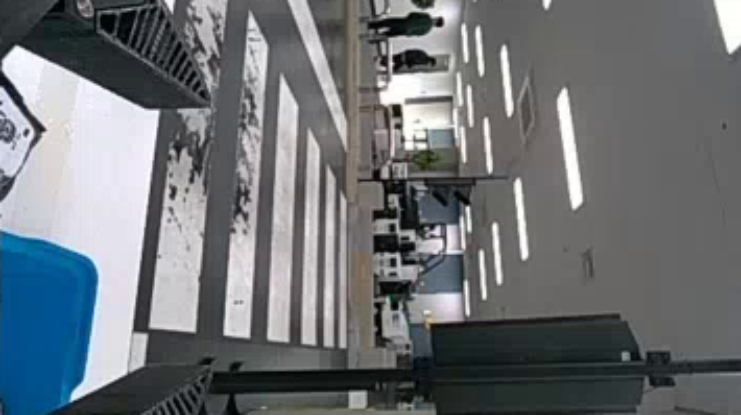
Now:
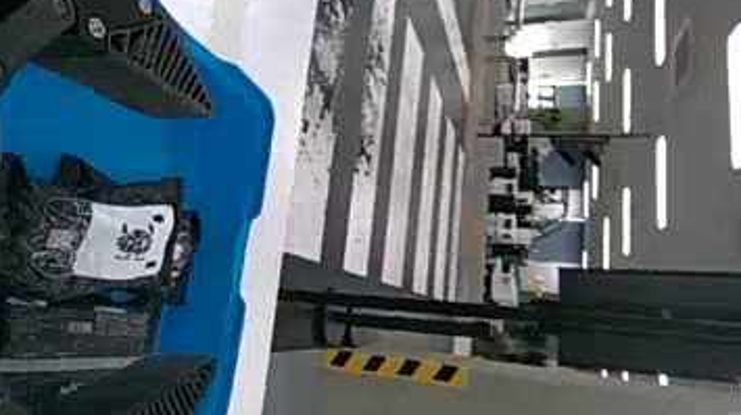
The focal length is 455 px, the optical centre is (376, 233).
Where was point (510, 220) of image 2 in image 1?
[395, 258]
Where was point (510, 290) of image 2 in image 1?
[400, 327]
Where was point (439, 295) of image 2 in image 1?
[330, 343]
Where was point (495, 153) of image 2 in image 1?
[376, 196]
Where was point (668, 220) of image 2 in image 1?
[529, 252]
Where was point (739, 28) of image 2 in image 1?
[564, 91]
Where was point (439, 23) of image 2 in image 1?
[312, 76]
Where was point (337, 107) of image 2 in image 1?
[208, 168]
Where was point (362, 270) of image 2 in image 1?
[244, 331]
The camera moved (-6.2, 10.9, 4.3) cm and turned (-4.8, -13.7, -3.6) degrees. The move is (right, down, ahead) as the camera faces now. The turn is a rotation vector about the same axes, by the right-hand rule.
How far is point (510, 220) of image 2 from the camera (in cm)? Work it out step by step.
Same point in image 1: (395, 258)
Lens distortion: small
With the camera's turn undone = (395, 258) rotated by (4.8, 13.7, 3.6) degrees = (507, 225)
Shift in y = 225 - 220 = 5 px, too small to triangulate
Estimated depth ≈ 968.4 cm
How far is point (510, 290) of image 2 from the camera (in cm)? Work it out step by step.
Same point in image 1: (400, 327)
Lens distortion: small
With the camera's turn undone = (400, 327) rotated by (4.8, 13.7, 3.6) degrees = (506, 296)
Shift in y = 296 - 290 = 6 px, too small to triangulate
Estimated depth ≈ 951.5 cm
